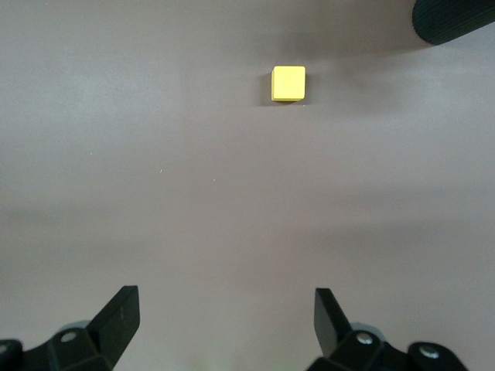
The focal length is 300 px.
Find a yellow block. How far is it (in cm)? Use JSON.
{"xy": [288, 77], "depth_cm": 47.0}
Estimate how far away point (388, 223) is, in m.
0.569
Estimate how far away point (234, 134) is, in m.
0.538
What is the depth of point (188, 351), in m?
0.617
